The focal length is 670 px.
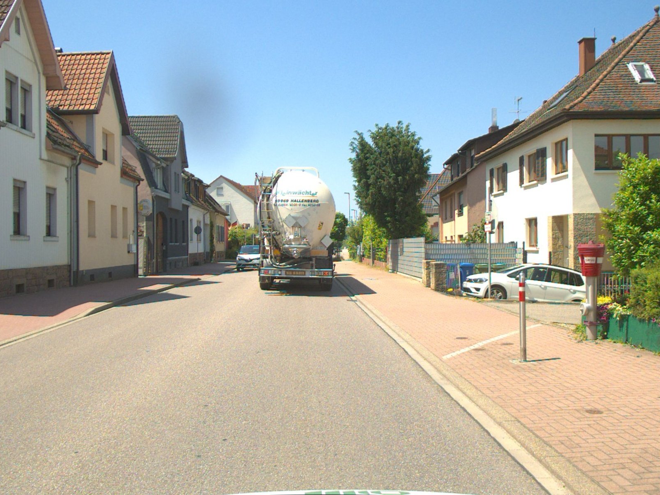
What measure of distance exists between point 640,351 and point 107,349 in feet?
25.1

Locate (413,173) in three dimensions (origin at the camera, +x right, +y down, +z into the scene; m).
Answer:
(4.11, -3.52, 33.01)

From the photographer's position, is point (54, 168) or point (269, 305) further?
point (54, 168)

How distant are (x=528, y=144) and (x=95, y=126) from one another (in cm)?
1835

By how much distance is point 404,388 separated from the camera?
23.9 feet

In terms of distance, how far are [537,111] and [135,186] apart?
20802mm

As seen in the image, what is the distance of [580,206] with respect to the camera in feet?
80.8

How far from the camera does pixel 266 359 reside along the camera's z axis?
29.2 feet

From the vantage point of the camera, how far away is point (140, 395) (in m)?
6.74

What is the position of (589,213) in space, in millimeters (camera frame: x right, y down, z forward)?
(9542, -1210, 24585)

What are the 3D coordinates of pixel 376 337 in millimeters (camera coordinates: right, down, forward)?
(793, 1444, 11272)

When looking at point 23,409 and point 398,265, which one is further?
point 398,265

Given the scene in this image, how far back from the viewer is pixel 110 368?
27.7 feet

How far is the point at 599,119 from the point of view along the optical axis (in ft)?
80.7

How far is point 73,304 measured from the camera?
1695 centimetres

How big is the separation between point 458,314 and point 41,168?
14093 millimetres

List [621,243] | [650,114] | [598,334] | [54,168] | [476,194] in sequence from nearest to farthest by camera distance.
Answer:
[598,334] < [621,243] < [54,168] < [650,114] < [476,194]

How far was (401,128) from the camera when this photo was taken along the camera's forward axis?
33.7m

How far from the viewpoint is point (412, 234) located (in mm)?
34654

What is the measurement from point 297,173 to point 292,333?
9.79m

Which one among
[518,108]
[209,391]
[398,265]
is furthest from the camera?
[518,108]

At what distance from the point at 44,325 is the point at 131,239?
60.3 ft

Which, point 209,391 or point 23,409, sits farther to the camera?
point 209,391
